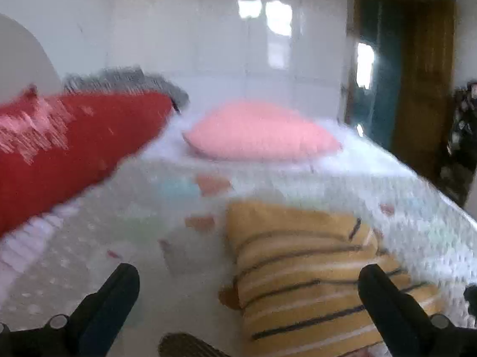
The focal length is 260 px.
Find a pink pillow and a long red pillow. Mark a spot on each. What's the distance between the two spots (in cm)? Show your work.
Pink pillow: at (241, 130), depth ≈ 64.5 cm
Long red pillow: at (77, 136), depth ≈ 43.8 cm
Difference in the image plane ≈ 33.4 cm
Depth difference = 64.5 - 43.8 = 20.7 cm
Distance = √(difference in the image plane² + depth difference²) = √(33.4² + 20.7²) = 39.3 cm
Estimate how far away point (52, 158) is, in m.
0.375
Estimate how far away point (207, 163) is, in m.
0.693
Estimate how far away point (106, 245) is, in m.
0.350
